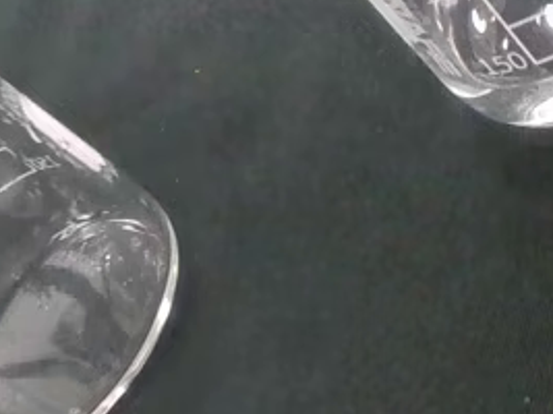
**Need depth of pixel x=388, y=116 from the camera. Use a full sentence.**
The picture puts pixel x=388, y=116 at a depth of 23.5 centimeters.

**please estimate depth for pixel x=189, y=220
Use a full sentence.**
From where the picture was taken, pixel x=189, y=220 is about 25.7 centimeters away.

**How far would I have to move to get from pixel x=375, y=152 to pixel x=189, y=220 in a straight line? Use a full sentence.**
The vector from pixel x=375, y=152 to pixel x=189, y=220 has a length of 4.6 centimeters.

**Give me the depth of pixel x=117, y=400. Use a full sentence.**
Seen from the camera, pixel x=117, y=400 lies at a depth of 23.8 centimeters.

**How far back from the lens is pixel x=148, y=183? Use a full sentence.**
In this image, the depth of pixel x=148, y=183 is roughly 27.5 centimeters.

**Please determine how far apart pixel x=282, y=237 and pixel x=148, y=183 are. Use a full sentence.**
The 3D distance between pixel x=282, y=237 and pixel x=148, y=183 comes to 5.1 centimeters.

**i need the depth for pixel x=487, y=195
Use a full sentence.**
Seen from the camera, pixel x=487, y=195 lies at a depth of 20.7 centimeters.

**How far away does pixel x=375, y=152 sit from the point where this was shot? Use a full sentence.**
The distance from the camera to pixel x=375, y=152 is 23.2 centimeters.

